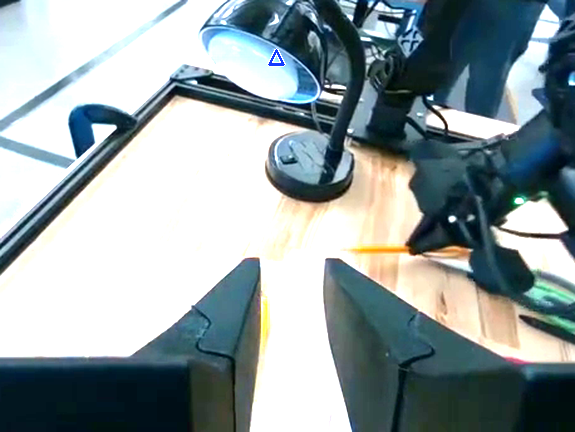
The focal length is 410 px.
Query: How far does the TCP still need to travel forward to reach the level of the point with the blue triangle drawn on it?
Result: 282 mm.
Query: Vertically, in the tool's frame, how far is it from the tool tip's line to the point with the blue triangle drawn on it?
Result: Up: 59 mm.
